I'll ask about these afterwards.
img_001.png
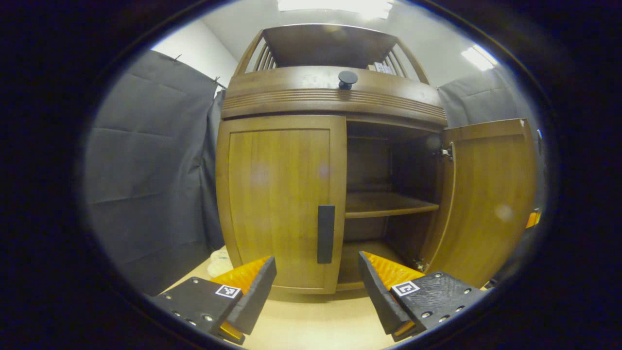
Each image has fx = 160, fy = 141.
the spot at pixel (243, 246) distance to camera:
28 centimeters
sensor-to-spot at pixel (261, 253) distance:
29 centimeters
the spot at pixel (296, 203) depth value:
28 centimeters
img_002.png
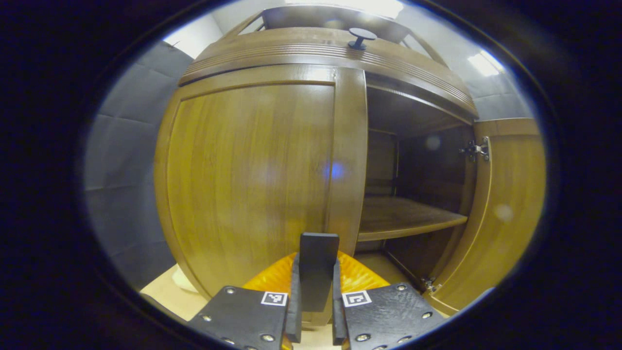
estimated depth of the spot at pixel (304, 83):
11 centimeters
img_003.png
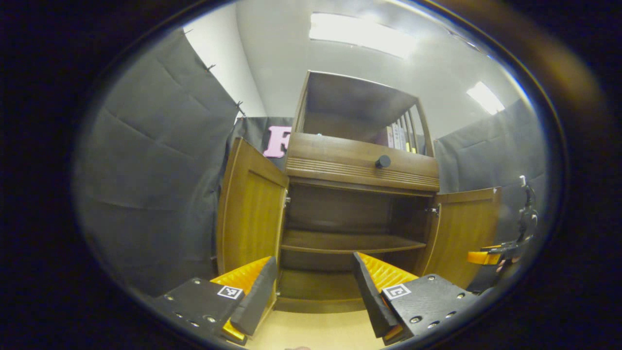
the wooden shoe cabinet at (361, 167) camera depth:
10 centimeters
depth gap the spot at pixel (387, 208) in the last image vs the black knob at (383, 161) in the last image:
9 centimeters
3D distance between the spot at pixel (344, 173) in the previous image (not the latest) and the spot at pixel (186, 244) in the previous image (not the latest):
18 centimeters
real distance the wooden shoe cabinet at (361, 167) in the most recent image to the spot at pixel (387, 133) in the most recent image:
10 centimeters
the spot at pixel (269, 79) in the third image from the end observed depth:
25 centimeters
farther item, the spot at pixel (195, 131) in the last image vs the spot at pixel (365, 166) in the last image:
The spot at pixel (195, 131) in the last image
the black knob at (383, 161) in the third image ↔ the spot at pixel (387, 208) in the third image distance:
12 centimeters
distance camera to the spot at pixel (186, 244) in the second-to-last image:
12 centimeters
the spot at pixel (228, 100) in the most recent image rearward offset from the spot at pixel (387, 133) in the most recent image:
8 centimeters
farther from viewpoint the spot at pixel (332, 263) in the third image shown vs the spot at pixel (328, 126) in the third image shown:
The spot at pixel (328, 126) in the third image shown
